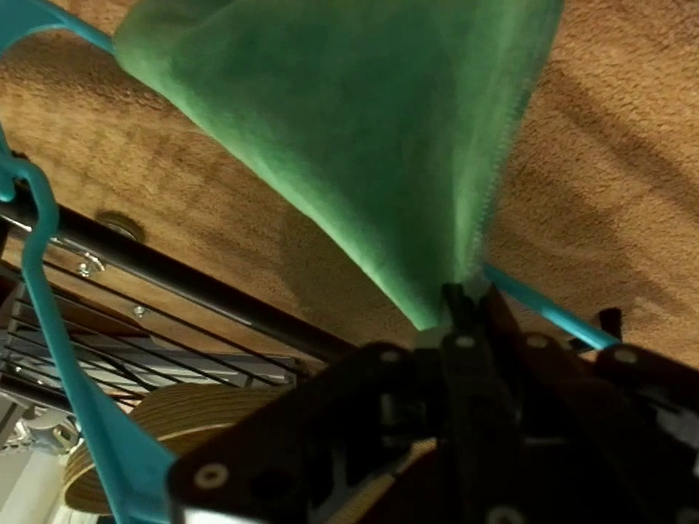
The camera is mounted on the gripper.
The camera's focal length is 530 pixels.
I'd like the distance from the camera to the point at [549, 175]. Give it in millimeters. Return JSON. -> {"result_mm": 329}
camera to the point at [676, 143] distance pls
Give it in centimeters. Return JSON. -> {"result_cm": 29.3}
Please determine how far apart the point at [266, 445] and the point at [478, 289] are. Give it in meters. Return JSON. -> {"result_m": 0.088}
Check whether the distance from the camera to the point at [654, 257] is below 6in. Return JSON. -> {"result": false}
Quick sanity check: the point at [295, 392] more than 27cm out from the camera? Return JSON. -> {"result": false}
